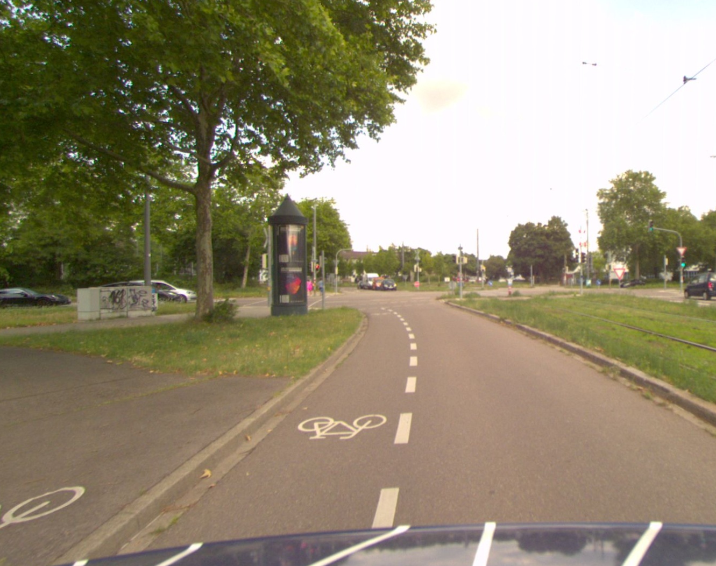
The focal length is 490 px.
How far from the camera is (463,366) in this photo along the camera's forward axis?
8848mm

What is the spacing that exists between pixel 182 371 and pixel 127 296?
1784 cm

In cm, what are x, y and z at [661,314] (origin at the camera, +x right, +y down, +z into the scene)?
(1220, 131, 1733)

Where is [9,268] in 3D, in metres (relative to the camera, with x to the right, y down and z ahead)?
(-29.90, -1.35, 54.95)

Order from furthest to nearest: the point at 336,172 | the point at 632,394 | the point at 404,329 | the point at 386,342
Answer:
the point at 336,172 > the point at 404,329 > the point at 386,342 > the point at 632,394

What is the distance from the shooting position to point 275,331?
49.6 ft

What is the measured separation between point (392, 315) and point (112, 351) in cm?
1231

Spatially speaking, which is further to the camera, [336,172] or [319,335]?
[336,172]

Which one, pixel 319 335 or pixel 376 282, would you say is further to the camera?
pixel 376 282

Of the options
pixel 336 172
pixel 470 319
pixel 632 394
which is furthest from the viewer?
pixel 336 172

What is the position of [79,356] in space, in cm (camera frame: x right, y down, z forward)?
(-528, 148, 1183)

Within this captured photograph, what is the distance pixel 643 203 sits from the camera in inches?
2519

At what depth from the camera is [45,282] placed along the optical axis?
5598 cm

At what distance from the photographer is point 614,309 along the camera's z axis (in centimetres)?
2078

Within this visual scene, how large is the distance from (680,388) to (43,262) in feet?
188

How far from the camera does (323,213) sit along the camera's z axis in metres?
69.1

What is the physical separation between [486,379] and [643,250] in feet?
241

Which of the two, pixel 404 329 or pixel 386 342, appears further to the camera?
pixel 404 329

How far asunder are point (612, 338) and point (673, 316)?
6.83 metres

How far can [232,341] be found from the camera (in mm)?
13000

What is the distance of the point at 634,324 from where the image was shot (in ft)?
46.3

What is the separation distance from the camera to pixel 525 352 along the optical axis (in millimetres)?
10121

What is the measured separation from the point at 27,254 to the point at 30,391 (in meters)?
51.3
